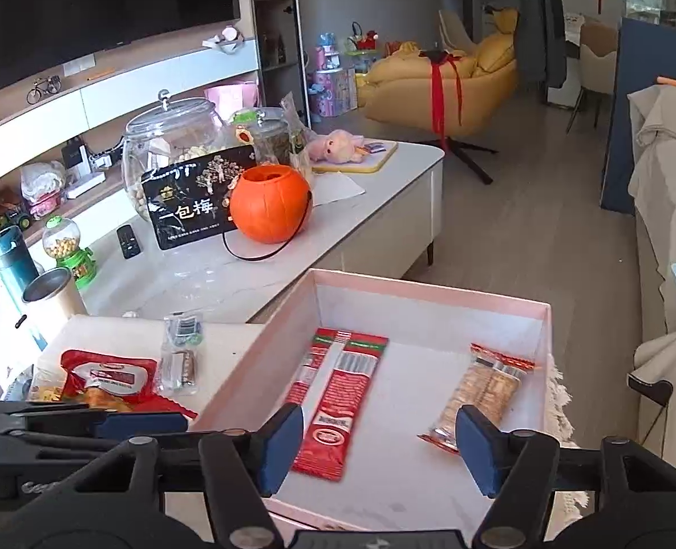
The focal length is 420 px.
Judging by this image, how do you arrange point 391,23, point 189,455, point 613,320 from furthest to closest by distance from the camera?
point 391,23
point 613,320
point 189,455

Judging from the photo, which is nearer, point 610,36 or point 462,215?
point 462,215

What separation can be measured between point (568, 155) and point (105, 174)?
2.596 meters

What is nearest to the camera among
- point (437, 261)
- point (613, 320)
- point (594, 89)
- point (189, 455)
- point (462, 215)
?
point (189, 455)

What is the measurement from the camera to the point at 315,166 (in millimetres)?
1061

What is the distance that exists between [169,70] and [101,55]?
37.4 cm

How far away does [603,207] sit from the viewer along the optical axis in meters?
1.652

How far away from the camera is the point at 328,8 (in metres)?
2.927

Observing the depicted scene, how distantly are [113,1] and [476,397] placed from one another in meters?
2.209

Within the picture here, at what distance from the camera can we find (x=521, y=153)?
225.6 centimetres

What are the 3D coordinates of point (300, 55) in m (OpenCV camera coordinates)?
(-0.278, -1.497, 2.631)

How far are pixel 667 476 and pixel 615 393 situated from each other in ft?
3.390

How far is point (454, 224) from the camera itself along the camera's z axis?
158.4 cm

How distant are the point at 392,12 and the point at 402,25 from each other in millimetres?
269

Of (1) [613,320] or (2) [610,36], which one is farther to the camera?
(2) [610,36]

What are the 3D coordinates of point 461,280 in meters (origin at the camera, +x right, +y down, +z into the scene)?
(0.387, 0.015, 1.297)

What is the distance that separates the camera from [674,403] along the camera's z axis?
0.481 m

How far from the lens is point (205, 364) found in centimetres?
36.5

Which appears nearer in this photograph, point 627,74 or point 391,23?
point 627,74

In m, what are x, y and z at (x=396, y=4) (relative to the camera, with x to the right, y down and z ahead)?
(0.526, -2.785, 3.706)

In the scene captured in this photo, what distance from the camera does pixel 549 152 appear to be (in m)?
2.284

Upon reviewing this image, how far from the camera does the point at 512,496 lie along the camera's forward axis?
0.061 meters

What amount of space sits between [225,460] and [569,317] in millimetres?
1235
